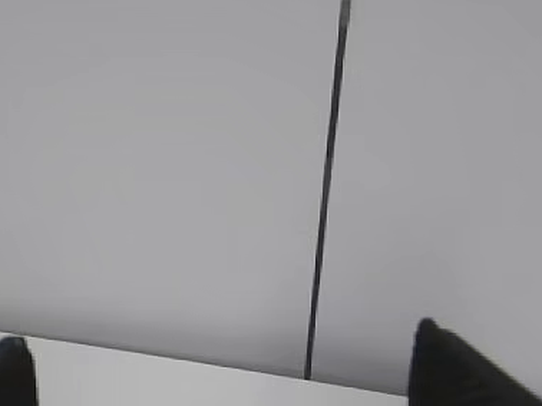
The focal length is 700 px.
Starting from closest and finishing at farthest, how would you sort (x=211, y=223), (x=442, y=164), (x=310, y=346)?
(x=442, y=164) < (x=211, y=223) < (x=310, y=346)

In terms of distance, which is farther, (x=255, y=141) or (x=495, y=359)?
(x=495, y=359)

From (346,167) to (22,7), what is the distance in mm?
182

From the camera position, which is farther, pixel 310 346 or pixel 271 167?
pixel 310 346

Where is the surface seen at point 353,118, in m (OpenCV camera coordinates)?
(0.041, -0.042, 0.357)

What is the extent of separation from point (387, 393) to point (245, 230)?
165 millimetres

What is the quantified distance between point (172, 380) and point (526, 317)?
22.3 centimetres

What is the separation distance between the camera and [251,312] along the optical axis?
1.501 ft

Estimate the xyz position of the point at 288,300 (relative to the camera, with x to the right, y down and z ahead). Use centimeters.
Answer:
(1.1, 6.2, 44.5)

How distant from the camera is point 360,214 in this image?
15.54 inches

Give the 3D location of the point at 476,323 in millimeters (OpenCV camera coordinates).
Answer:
(124, 73, 434)

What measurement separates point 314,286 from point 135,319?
13.2 centimetres

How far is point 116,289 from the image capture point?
465 mm

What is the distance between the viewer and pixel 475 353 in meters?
0.108

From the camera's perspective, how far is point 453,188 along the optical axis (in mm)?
375

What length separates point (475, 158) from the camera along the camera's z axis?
36.2 centimetres

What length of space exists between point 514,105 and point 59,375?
0.322 m

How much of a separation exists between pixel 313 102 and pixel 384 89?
1.39 inches

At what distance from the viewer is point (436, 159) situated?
366mm

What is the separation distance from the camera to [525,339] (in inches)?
17.18

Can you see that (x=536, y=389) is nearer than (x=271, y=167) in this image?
No

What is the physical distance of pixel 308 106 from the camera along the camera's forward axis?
1.170 ft

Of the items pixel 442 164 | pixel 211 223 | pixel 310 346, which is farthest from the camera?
pixel 310 346
